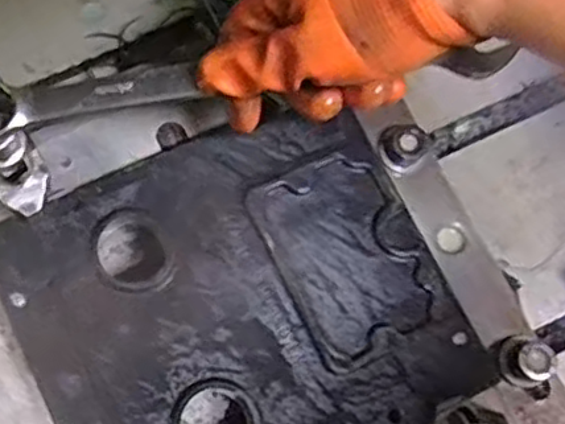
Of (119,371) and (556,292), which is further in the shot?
(556,292)

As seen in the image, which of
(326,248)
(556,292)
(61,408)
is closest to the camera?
(61,408)

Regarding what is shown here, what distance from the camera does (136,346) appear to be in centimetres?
45.8

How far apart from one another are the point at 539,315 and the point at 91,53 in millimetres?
352

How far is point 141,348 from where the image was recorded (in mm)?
458

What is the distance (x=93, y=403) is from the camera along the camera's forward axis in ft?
1.461

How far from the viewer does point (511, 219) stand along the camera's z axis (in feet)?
1.876

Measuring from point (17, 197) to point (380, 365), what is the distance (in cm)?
23.8

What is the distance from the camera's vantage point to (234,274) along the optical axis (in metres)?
0.477

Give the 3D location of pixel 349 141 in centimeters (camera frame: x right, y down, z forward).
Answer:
(3.9, -4.3, 50.8)

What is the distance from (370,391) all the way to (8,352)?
8.65 inches

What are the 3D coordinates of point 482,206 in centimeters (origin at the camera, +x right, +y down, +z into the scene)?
(13.2, -0.3, 56.6)

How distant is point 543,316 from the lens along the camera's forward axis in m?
0.559

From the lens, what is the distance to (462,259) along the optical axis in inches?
20.80

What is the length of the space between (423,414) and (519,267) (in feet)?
0.465

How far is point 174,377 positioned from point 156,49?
0.244m

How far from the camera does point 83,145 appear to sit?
0.499 metres

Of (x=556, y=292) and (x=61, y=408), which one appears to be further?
(x=556, y=292)

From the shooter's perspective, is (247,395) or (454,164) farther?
(454,164)

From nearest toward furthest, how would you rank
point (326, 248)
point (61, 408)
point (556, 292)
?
point (61, 408)
point (326, 248)
point (556, 292)

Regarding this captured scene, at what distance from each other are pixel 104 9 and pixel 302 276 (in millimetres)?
244

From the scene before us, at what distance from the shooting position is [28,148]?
1.495 ft

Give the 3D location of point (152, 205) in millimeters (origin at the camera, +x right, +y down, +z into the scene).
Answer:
(-80, -4, 477)
